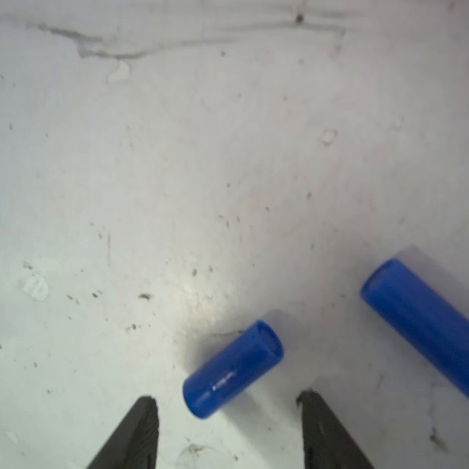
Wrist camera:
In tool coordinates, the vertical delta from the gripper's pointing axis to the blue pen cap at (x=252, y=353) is 18 millimetres up.
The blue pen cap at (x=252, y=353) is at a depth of 91 millimetres.
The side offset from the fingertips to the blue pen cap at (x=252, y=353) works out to 9 millimetres to the right.
